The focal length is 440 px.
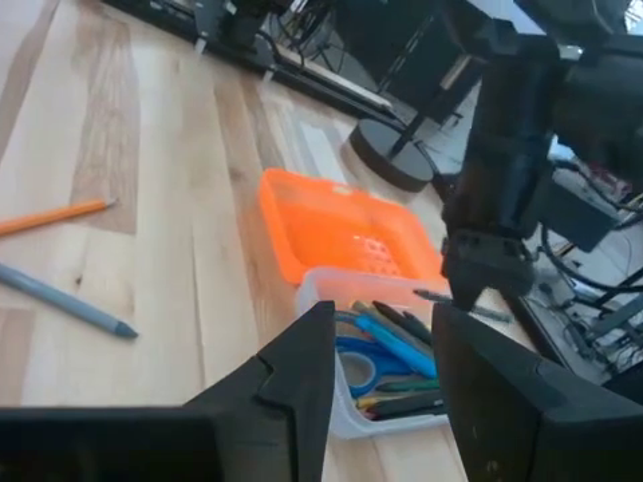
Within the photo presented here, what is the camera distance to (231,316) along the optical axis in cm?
32.8

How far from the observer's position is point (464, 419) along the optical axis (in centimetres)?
8.4

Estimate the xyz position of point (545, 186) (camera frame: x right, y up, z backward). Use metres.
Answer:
(0.157, 0.038, -0.296)

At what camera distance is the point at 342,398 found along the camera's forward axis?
28.7 cm

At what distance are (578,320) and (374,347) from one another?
3.193 m

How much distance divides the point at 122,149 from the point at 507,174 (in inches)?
12.64

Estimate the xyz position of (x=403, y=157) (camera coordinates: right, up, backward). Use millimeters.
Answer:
(134, 135, -701)

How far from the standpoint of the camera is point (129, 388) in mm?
253

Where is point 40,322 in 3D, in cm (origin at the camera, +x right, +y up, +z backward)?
(-15.8, -4.6, -25.3)

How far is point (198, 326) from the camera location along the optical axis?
12.12 inches

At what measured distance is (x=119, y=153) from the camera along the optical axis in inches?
15.25

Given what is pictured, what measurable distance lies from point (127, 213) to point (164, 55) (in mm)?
305

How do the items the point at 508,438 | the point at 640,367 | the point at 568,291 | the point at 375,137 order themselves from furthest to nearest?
the point at 568,291
the point at 640,367
the point at 375,137
the point at 508,438

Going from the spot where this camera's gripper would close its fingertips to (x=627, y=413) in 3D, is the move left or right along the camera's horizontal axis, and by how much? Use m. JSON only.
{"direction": "right", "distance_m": 0.023}

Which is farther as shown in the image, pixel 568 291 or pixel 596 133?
pixel 568 291

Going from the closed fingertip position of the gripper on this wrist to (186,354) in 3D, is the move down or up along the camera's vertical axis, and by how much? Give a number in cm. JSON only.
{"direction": "down", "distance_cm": 5.5}

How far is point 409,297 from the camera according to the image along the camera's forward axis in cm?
42.7

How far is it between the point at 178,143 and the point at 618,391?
115.97 inches

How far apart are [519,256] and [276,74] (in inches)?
21.20

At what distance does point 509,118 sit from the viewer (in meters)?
0.278

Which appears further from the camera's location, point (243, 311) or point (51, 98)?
point (51, 98)

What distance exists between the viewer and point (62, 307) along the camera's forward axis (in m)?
0.264

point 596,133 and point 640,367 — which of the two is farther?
point 640,367

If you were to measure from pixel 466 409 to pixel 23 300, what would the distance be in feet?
0.866

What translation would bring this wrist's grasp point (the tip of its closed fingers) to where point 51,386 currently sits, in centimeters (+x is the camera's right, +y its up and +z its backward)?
(-15.7, -5.7, -12.5)

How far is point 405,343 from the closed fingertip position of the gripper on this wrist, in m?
0.280

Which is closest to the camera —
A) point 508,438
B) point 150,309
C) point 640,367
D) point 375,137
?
point 508,438
